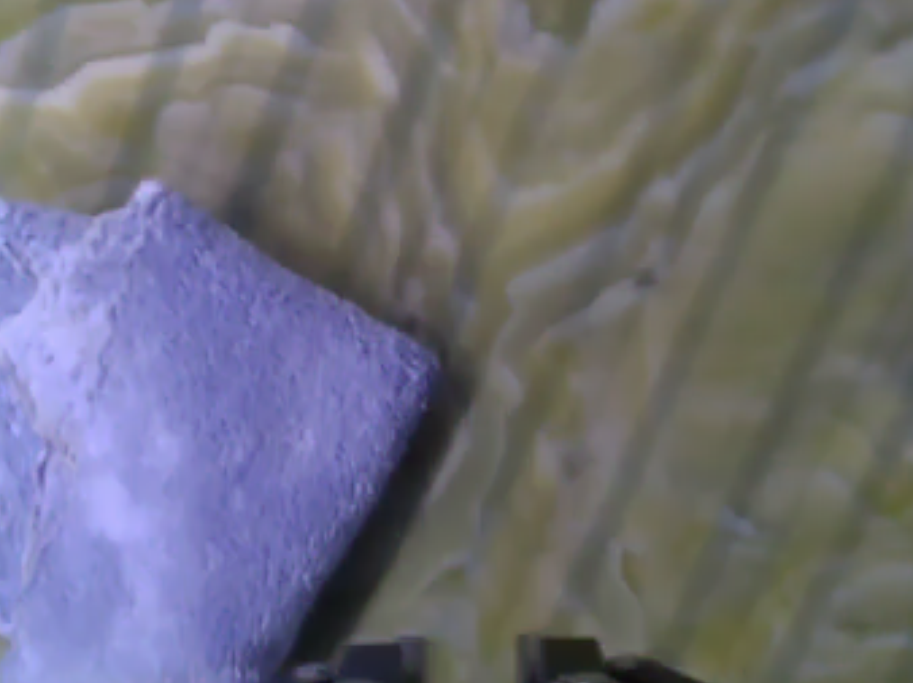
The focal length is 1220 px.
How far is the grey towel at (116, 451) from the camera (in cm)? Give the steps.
Real size ≈ 15.6 cm
Edge pixels: (5, 633), (246, 242)
Size in pixels = sqrt((246 - 5)^2 + (633 - 242)^2) = 459 px
Depth = focal length * real size / size in pixels = 1220 * 15.6 / 459 = 41.5 cm
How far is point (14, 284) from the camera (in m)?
0.386
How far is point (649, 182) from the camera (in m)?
0.412
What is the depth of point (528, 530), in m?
0.430
